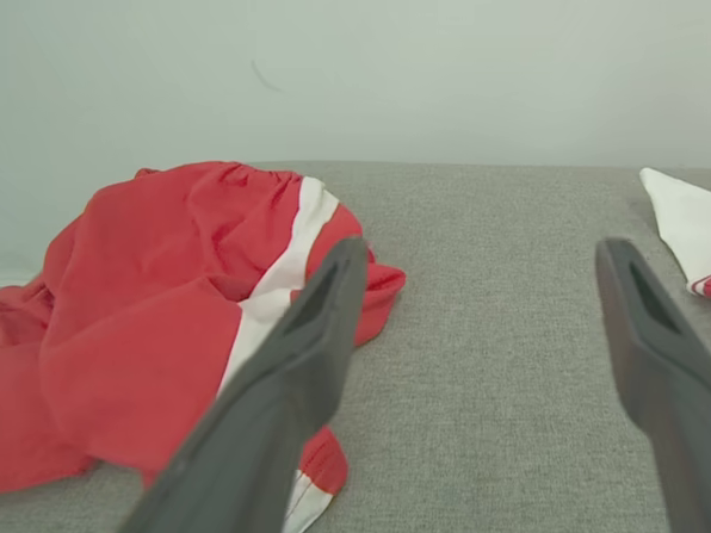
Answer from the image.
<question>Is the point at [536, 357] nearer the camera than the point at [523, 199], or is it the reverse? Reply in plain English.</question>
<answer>The point at [536, 357] is closer.</answer>
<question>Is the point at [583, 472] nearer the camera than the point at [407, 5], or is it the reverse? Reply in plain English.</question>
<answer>The point at [583, 472] is closer.</answer>
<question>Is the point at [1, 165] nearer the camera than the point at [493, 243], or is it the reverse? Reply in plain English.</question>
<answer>The point at [493, 243] is closer.</answer>
